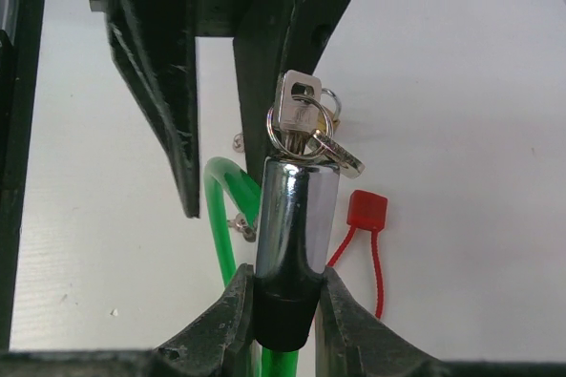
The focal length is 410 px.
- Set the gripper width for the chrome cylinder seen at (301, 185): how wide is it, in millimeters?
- Approximately 20 mm.
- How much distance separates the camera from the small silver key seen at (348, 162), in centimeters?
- Estimated at 12 cm.
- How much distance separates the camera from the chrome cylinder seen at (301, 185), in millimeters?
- It's roughly 110 mm from the lens.
